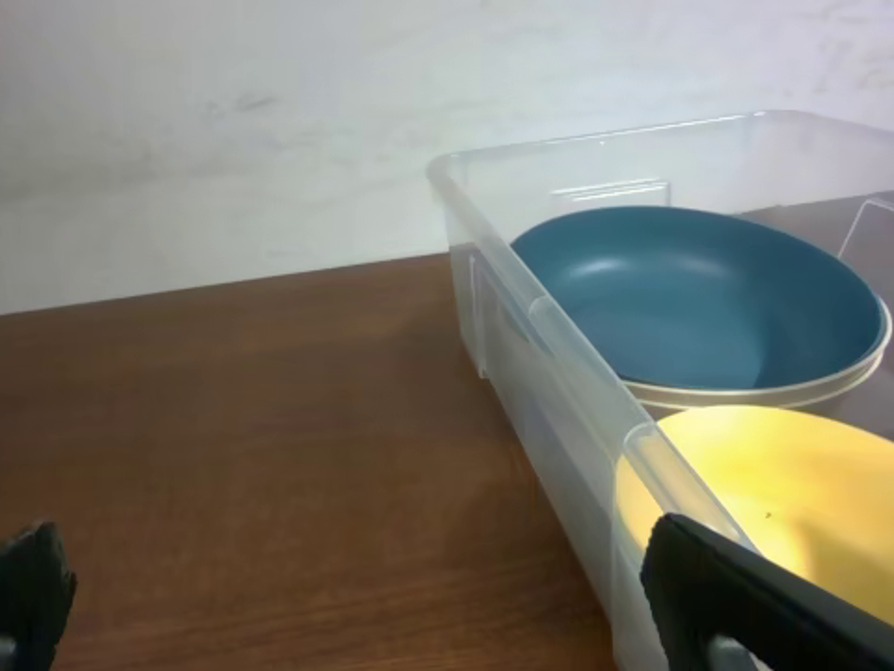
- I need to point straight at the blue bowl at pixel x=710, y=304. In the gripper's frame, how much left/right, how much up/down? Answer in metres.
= 0.236 to the right and 0.087 down
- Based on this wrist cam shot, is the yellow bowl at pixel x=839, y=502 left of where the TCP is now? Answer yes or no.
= No
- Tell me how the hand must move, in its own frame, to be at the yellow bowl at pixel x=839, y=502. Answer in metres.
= 0.198 to the right, 0.098 down and 0.122 forward
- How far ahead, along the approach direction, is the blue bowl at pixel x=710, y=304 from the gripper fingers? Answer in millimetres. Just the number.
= 305
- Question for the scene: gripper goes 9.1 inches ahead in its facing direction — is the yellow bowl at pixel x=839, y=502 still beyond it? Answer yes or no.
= No
